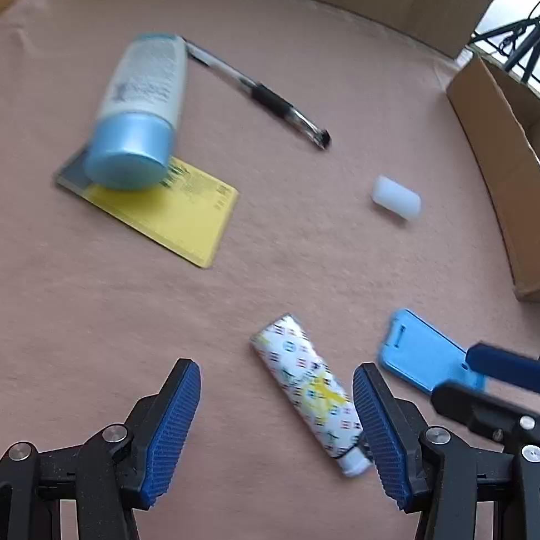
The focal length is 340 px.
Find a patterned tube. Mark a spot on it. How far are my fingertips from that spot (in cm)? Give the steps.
Where the fingertips would meet: at (276, 365), depth ≈ 13.1 cm
Patterned tube: at (309, 391), depth ≈ 14.4 cm
Ahead = object depth − fingertip depth = 14.4 − 13.1 = 1.3 cm
Right of the fingertips ≈ 1.5 cm
Down from the fingertips ≈ 1.6 cm
Straight-line distance = √(ahead² + right² + down²) = √(1.3² + 1.5² + 1.6²) = 2.5 cm
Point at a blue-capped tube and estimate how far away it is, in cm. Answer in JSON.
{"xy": [139, 115], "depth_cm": 14.7}
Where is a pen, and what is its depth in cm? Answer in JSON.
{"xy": [258, 94], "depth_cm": 20.7}
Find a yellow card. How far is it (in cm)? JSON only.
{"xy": [175, 214], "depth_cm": 16.4}
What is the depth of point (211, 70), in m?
0.213
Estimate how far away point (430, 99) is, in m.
0.293
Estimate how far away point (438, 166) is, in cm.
24.9
